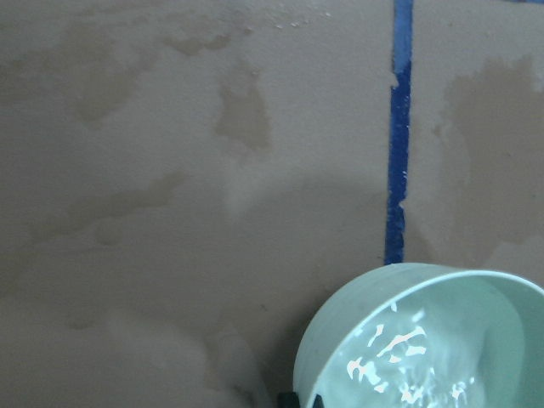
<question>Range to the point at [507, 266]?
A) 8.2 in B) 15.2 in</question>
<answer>A) 8.2 in</answer>
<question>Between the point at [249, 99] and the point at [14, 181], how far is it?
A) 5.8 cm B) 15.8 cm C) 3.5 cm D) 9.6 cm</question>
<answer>D) 9.6 cm</answer>
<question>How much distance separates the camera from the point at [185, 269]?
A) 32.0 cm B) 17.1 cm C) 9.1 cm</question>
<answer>B) 17.1 cm</answer>
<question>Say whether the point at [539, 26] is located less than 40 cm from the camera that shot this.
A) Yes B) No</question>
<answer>A) Yes</answer>
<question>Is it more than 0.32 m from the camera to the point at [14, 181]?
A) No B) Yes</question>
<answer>A) No</answer>
